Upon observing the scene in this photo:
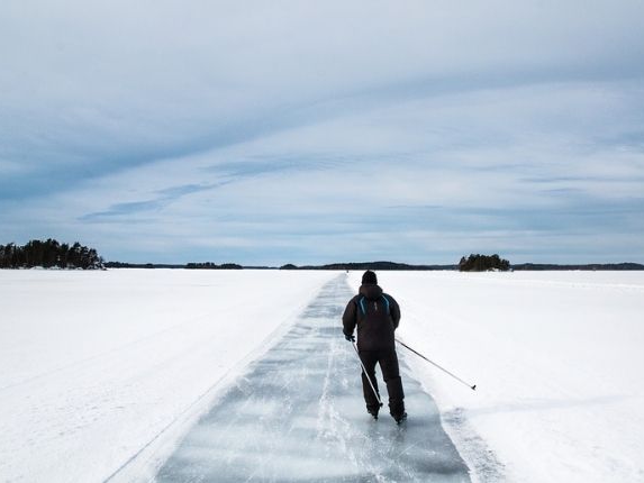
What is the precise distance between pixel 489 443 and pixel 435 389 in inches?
104

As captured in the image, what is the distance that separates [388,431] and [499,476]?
1605mm

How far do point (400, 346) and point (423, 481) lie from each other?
8.47 meters

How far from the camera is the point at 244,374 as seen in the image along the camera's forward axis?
9.47 meters

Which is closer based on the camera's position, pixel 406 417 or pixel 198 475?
pixel 198 475

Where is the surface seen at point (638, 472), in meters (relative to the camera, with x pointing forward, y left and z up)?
(4.90, -3.04, -2.22)

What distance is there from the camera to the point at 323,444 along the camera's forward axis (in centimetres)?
573

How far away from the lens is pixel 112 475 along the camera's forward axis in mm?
4919

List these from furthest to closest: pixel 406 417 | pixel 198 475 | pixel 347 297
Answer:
pixel 347 297, pixel 406 417, pixel 198 475

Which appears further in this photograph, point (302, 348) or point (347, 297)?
point (347, 297)

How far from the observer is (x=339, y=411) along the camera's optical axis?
7.02 m

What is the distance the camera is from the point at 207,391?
27.0 feet

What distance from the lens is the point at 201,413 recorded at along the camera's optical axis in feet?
22.7

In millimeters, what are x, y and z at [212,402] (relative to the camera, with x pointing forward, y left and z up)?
(7510, 1544, -2300)

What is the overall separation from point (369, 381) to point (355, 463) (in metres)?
1.56

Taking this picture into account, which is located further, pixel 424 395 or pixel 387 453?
pixel 424 395

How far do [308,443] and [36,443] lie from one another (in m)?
3.04

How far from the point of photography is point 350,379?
29.8 feet

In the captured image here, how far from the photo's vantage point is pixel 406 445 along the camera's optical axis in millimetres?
5694

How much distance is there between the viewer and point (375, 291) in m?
6.65

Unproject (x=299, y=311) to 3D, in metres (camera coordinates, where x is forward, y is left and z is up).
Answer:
(22.45, 0.95, -3.03)

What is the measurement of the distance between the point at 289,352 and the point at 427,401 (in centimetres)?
480

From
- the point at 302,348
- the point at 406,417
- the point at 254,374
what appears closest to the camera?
the point at 406,417
